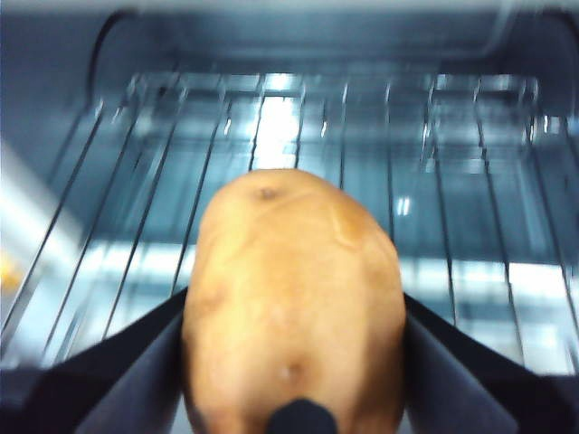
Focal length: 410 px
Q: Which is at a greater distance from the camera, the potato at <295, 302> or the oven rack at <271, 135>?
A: The oven rack.
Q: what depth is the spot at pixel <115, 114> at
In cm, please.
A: ~26.8 centimetres.
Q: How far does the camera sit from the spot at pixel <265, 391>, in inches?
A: ~3.1 inches.
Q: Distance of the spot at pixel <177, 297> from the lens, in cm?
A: ~11.9 centimetres.
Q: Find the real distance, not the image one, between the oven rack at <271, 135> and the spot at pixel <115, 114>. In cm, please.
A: ~10.6 centimetres.
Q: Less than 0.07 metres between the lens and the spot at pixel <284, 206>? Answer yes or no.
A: No.
